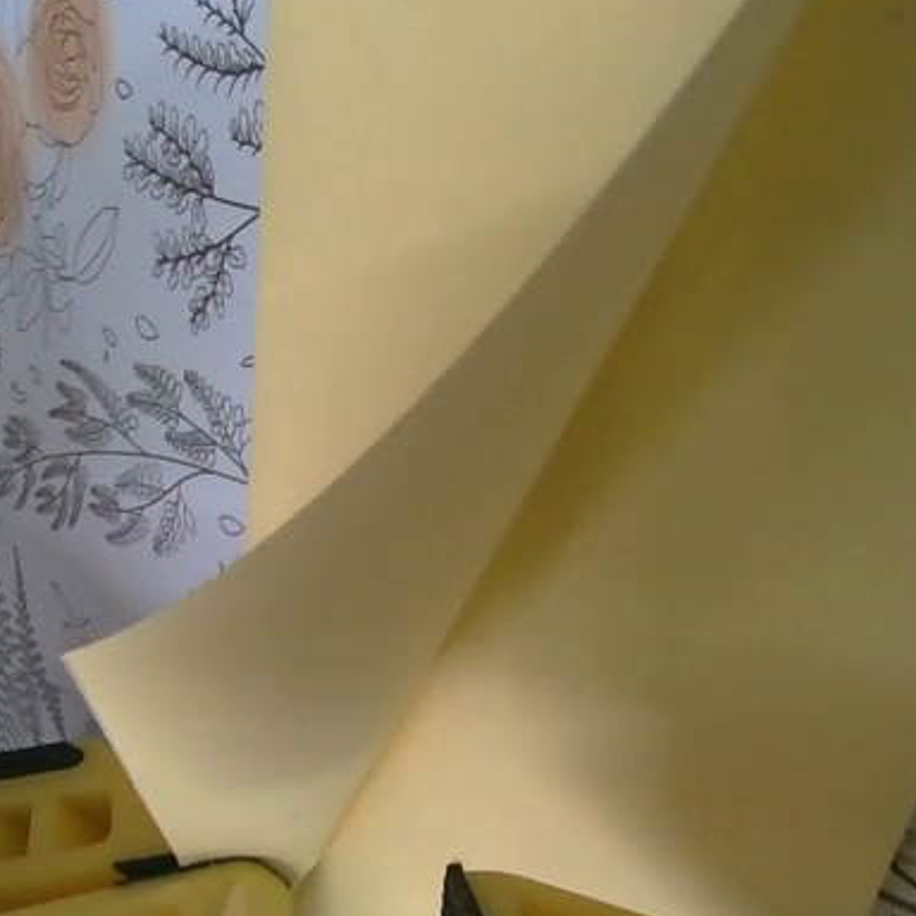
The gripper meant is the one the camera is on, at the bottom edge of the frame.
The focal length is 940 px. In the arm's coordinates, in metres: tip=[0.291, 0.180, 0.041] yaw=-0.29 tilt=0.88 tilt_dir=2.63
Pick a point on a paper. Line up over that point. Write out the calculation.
Paper: at (678, 716)
Spot straight below the gripper: (534, 811)
Error right in the image ~ 0.017 m
Error up in the image ~ 0.018 m
Image right, in the arm's axes = (cos(yaw), sin(yaw)) = (cos(-0.29), sin(-0.29)) = (0.958, -0.286)
Image up, in the arm's axes = (-sin(yaw), cos(yaw)) = (0.286, 0.958)
Move = error right * image right + error up * image up = 0.017 * (0.958, -0.286) + 0.018 * (0.286, 0.958) = (0.021, 0.012) m
Target = tip + move = (0.291, 0.180) + (0.021, 0.012) = (0.312, 0.192) m
Distance to move = sqrt(0.021**2 + 0.012**2) = 0.024 m
Lined up to begin with (within 0.02 m)? 0.024 >= 0.02, so no
